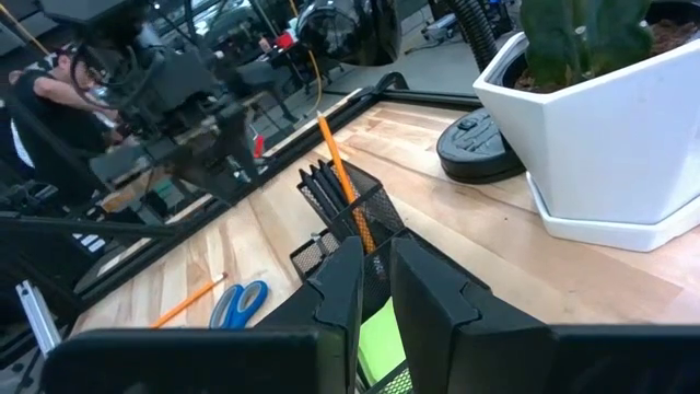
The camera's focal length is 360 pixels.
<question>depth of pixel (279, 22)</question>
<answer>The camera is 397.7 cm from pixel (279, 22).</answer>
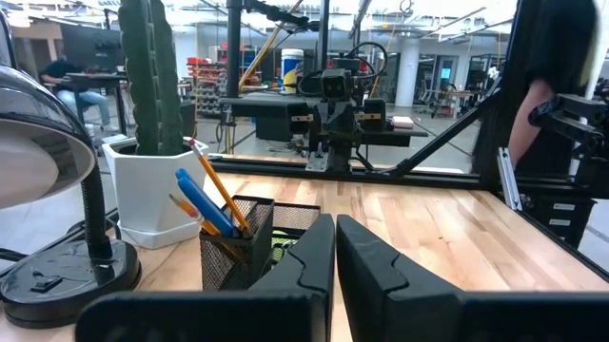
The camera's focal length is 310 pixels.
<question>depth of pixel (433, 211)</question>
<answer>The camera is 65.7 cm from pixel (433, 211).</answer>
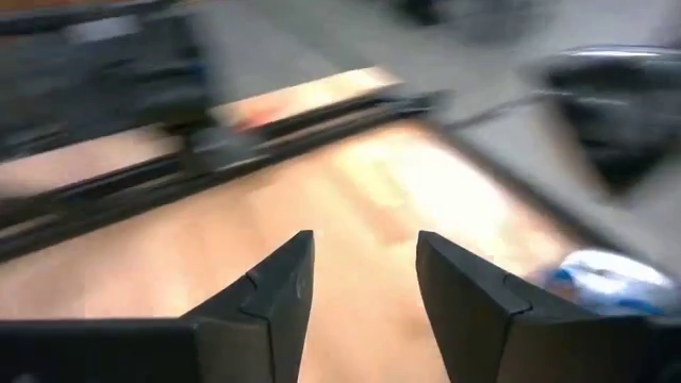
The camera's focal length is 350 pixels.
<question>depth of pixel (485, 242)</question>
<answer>The camera is 43.0 cm from pixel (485, 242).</answer>
